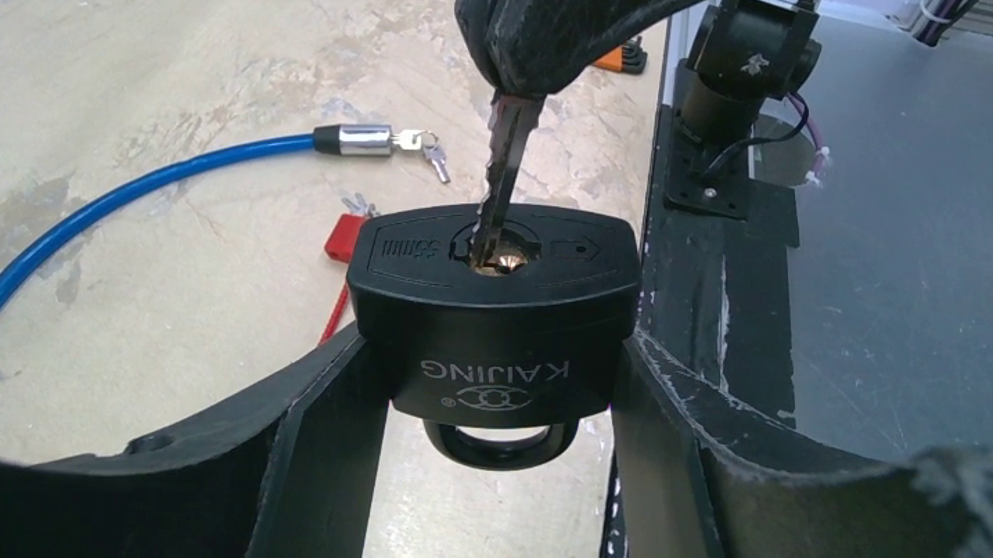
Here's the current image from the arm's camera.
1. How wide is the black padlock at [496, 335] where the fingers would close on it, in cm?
5
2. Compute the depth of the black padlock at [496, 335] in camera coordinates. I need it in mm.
110
